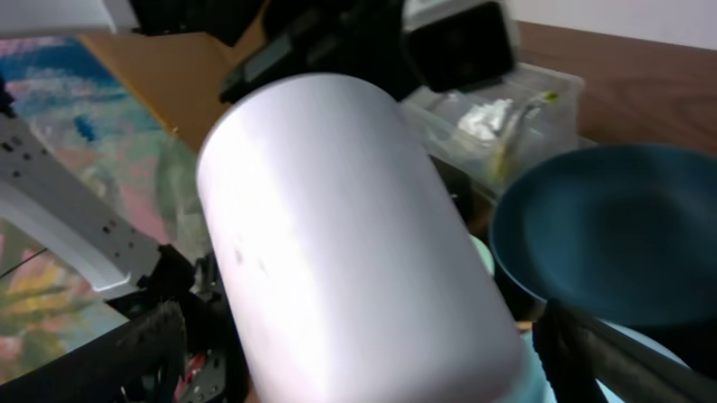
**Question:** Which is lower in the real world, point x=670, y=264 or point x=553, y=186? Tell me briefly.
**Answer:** It's point x=670, y=264.

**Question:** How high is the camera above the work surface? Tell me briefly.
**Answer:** The camera is at 0.338m.

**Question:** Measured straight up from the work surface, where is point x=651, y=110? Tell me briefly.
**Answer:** Its height is 0.000m.

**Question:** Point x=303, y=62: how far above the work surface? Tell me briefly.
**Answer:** Its height is 0.300m.

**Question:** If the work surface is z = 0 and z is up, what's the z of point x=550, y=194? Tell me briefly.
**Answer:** It's 0.022m up.

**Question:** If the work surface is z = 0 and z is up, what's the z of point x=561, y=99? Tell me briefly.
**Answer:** Its height is 0.092m.

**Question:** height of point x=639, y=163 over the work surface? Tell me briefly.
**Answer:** Its height is 0.034m.

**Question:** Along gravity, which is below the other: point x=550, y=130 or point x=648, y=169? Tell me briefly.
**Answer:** Point x=648, y=169 is lower.

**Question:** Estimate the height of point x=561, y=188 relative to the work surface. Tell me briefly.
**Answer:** Its height is 0.022m.

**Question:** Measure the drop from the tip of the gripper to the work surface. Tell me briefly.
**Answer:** I'd estimate 0.261m.

